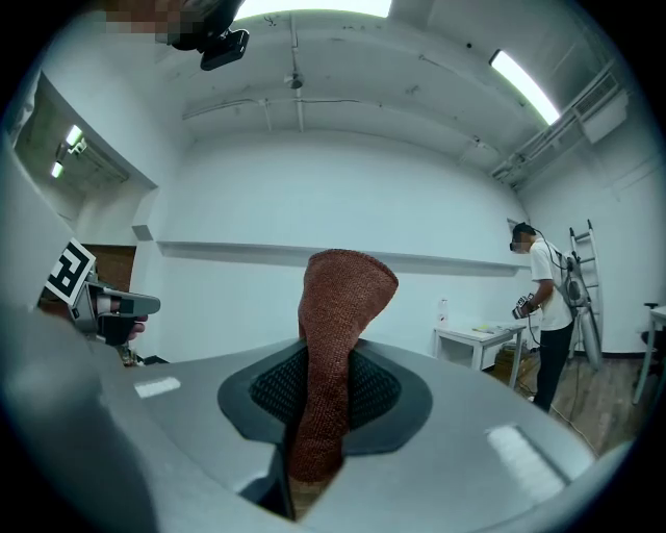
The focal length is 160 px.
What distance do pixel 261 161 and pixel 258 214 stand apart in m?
0.677

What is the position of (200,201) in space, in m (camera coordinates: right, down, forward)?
(-1.396, -0.646, 1.307)

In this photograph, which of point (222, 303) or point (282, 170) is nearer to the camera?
point (222, 303)

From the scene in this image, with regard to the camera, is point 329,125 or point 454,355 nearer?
point 454,355

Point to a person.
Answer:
[546, 312]

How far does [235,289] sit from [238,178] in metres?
1.134

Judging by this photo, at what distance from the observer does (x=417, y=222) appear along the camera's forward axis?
139.8 cm

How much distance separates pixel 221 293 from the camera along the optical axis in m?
1.272

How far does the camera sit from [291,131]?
5.142ft

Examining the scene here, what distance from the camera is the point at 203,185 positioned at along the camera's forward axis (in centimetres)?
134.7

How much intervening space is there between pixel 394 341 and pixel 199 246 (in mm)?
2130

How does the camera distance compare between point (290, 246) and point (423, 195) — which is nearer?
point (290, 246)

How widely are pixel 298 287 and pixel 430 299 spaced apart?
4.174ft

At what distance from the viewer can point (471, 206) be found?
4.990ft

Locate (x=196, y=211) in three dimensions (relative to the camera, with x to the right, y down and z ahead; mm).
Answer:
(-1409, -525, 1281)

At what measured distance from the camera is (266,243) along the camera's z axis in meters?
1.259

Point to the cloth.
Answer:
(331,359)

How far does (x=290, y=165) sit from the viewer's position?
1.448 metres

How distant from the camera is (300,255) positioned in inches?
54.82
